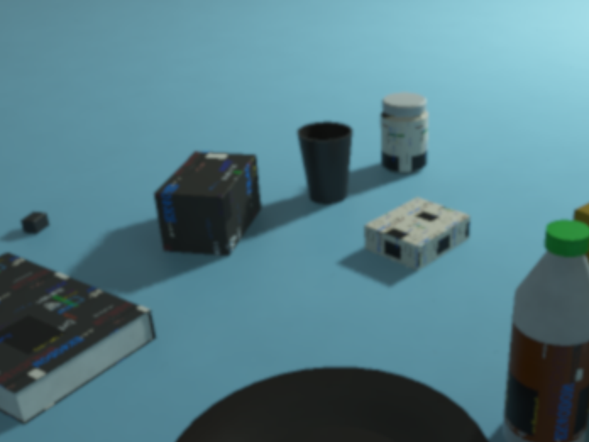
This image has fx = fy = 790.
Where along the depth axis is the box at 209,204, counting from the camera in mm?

I'd say 859 millimetres.

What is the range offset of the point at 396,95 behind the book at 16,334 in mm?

About 337 millimetres further away.

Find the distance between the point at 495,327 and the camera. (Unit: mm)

Its depth is about 725 millimetres.

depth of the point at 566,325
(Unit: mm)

510 millimetres or so.

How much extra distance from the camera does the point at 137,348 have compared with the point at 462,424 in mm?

Roughly 159 millimetres farther from the camera.

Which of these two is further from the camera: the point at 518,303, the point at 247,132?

the point at 247,132

